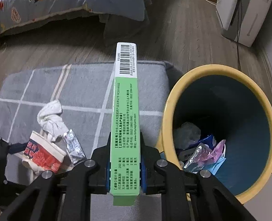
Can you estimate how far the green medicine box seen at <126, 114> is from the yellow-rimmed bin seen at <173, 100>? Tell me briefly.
~13.5 cm

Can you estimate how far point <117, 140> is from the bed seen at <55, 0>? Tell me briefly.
~78.2 cm

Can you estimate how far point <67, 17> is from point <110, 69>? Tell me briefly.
~60.6 cm

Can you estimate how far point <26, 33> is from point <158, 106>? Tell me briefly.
~140.0 cm

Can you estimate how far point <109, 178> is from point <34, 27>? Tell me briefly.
~116.3 cm

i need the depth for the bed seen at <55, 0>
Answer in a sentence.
I'd estimate 44.9 cm.

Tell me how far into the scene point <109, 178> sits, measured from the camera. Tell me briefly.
About 7.2 cm.

